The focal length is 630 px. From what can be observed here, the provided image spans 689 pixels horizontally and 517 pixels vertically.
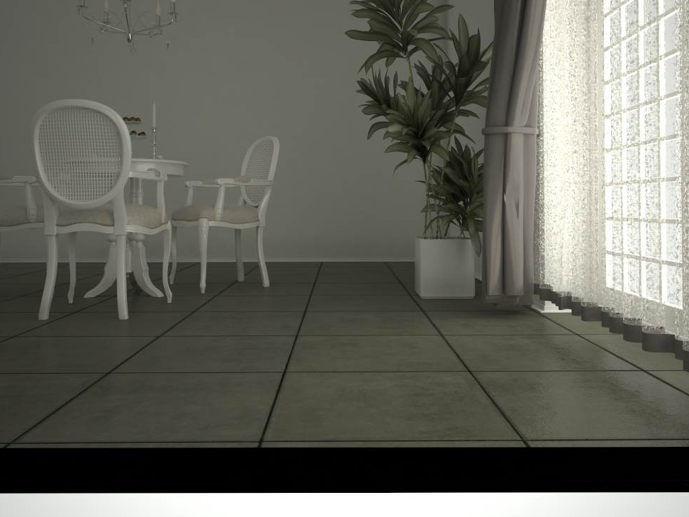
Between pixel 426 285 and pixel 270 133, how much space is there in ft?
10.0

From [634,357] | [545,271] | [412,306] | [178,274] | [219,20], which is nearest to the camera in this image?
[634,357]

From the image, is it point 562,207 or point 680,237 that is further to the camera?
point 562,207

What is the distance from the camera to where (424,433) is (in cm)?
157

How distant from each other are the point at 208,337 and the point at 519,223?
1563mm

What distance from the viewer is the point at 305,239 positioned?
627cm

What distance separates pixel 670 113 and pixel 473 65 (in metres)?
1.60

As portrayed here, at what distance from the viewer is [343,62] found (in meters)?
6.12

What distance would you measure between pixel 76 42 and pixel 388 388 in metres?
5.62

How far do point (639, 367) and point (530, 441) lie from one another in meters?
0.87

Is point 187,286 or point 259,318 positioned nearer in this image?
point 259,318

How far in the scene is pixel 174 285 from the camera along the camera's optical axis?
14.5ft

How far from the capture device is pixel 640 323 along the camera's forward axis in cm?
210

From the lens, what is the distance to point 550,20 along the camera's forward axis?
2.84 m

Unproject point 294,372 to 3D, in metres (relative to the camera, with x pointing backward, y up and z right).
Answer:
(-2.12, -0.38, -0.17)

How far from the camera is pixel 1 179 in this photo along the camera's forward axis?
3.66m

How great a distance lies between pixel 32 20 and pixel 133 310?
429cm

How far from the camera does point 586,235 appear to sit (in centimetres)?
246

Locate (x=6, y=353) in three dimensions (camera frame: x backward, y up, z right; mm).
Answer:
(-2408, -354, -1272)

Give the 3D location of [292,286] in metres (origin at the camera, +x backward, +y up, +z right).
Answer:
(-4.33, -0.19, -0.36)

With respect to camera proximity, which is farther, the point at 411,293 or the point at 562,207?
the point at 411,293

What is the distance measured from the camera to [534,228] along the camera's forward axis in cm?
321

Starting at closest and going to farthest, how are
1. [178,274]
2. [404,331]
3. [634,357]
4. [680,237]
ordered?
1. [680,237]
2. [634,357]
3. [404,331]
4. [178,274]
